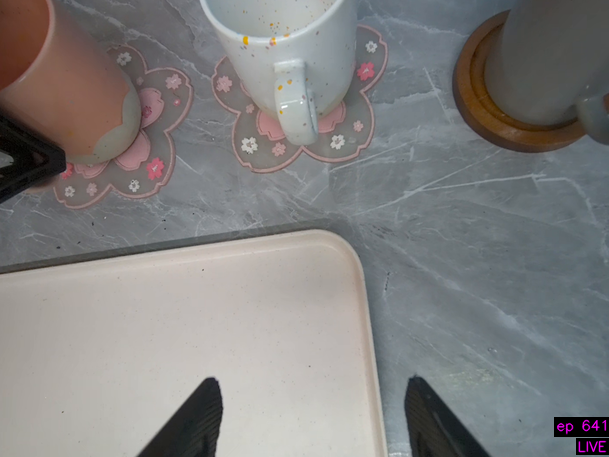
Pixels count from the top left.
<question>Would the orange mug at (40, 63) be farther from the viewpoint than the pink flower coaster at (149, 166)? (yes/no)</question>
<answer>no</answer>
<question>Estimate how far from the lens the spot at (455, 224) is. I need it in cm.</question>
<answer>21.1</answer>
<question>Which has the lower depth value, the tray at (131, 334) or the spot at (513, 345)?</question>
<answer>spot at (513, 345)</answer>
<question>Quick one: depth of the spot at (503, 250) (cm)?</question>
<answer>20.2</answer>
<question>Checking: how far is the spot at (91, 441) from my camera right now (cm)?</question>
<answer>22.7</answer>
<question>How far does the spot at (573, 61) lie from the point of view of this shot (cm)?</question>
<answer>15.3</answer>
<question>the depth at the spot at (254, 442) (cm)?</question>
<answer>20.6</answer>
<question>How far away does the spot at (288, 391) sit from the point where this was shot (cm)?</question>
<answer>20.8</answer>
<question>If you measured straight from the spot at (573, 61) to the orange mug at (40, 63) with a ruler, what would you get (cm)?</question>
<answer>30.0</answer>
